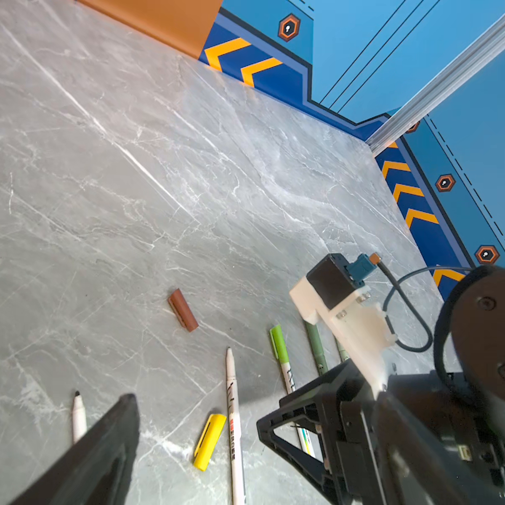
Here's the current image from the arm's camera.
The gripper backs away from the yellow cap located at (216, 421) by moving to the right.
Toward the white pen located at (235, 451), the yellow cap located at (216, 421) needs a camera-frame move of 0.018 meters right, 0.026 meters down and 0.001 meters forward.
